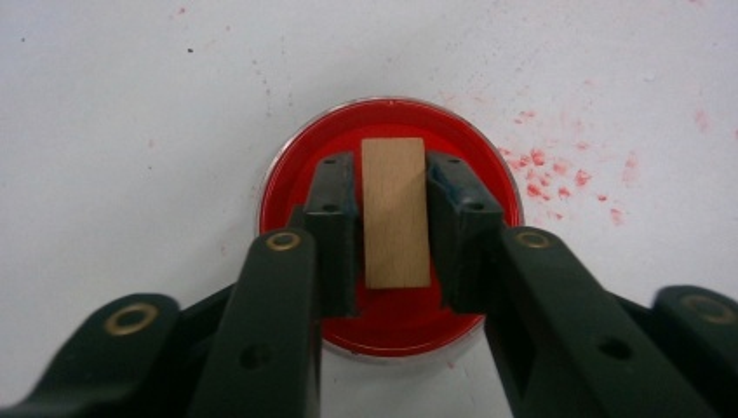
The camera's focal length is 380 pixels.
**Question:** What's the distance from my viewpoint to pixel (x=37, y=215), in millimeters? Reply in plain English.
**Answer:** Pixel (x=37, y=215) sits 127 millimeters from the camera.

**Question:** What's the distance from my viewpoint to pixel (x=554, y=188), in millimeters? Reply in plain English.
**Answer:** Pixel (x=554, y=188) sits 128 millimeters from the camera.

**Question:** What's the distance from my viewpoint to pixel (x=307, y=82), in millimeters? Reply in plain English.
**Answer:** Pixel (x=307, y=82) sits 134 millimeters from the camera.

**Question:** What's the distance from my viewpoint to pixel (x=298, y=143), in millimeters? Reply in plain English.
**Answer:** Pixel (x=298, y=143) sits 114 millimeters from the camera.

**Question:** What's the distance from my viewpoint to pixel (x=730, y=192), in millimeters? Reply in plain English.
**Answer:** Pixel (x=730, y=192) sits 127 millimeters from the camera.

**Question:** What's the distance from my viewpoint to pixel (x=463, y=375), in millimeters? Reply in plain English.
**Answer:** Pixel (x=463, y=375) sits 118 millimeters from the camera.

